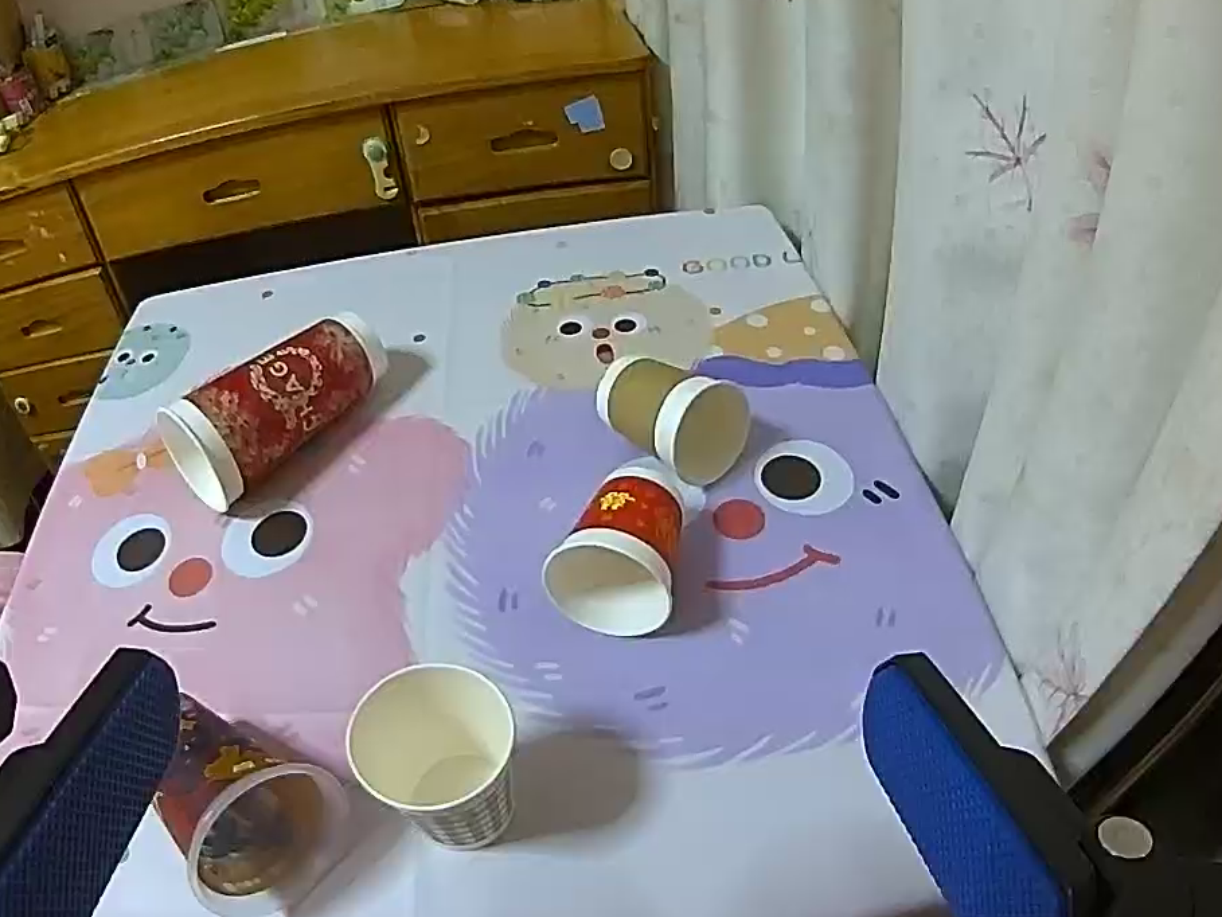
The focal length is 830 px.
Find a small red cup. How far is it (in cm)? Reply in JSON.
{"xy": [229, 434], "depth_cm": 56.1}
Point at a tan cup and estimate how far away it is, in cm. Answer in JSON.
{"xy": [691, 422], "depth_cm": 52.0}
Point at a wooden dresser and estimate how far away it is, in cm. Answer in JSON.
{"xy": [475, 118], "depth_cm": 109.6}
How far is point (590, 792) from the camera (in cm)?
41.0
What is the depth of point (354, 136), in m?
1.10
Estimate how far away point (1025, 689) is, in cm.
40.0
